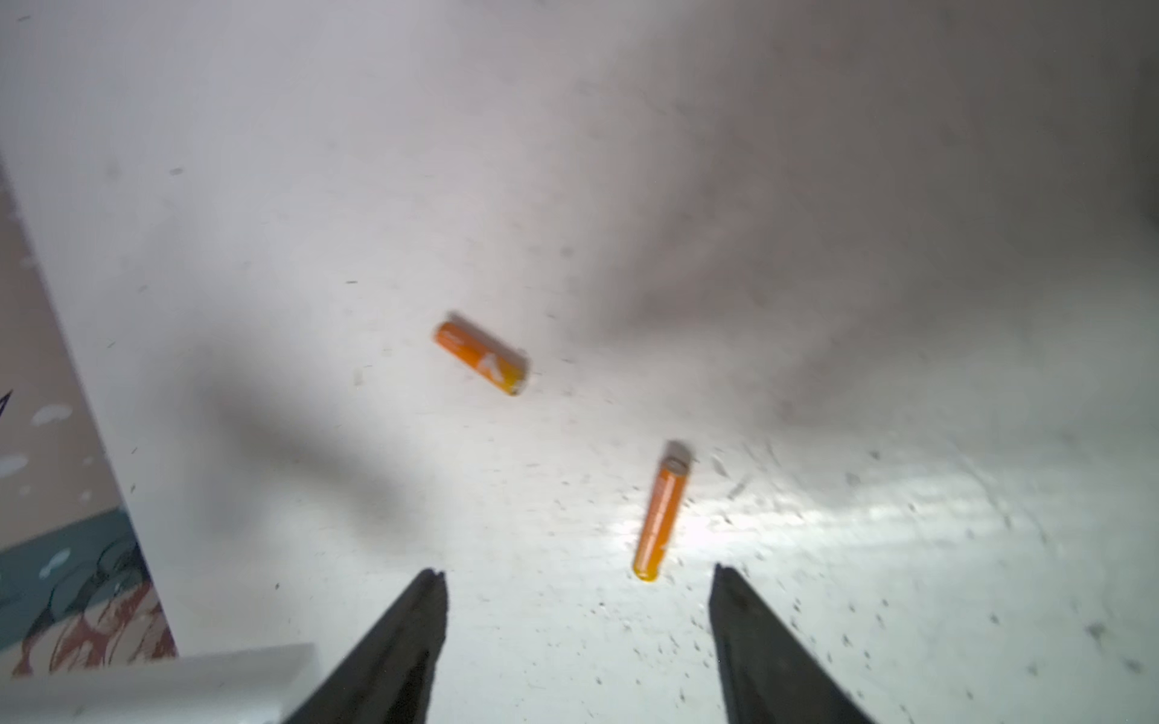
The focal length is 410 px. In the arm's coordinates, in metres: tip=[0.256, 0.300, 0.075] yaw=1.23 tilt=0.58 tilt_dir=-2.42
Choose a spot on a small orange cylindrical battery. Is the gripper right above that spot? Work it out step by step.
Small orange cylindrical battery: pixel (673, 469)
Going straight down, the gripper lands at: (657, 474)
Error right in the picture ≈ 0.006 m
Error up in the picture ≈ 0.002 m
Picture right, in the arm's axes = (cos(yaw), sin(yaw)) = (cos(1.23), sin(1.23)) = (0.334, 0.942)
Picture up, in the arm's axes = (-sin(yaw), cos(yaw)) = (-0.942, 0.334)
Move = error right × picture right + error up × picture up = 0.006 × (0.334, 0.942) + 0.002 × (-0.942, 0.334) = (0.000, 0.006) m
New position = tip + move = (0.256, 0.300) + (0.000, 0.006) = (0.256, 0.306) m
Distance to move = √(0.000² + 0.006²) = 0.006 m
Lined up (within 0.02 m)? 0.006 < 0.02, so yes
